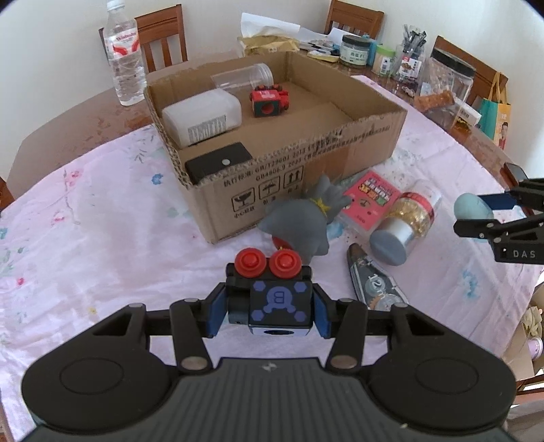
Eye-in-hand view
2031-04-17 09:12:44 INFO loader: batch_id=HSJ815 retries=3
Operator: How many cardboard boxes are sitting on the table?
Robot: One
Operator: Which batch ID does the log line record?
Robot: The log line records the batch ID HSJ815.
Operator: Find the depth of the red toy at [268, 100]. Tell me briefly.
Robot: Looking through the camera, the red toy at [268, 100] is about 0.301 m away.
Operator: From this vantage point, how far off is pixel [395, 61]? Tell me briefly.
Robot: In this image, the depth of pixel [395, 61] is roughly 0.459 m.
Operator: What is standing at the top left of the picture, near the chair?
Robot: A clear plastic bottle
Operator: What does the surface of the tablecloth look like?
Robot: It is pale with soft, blotchy pink and purple patches.
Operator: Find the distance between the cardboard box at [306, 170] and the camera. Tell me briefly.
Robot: Relative to the camera, the cardboard box at [306, 170] sits at a depth of 0.214 m.
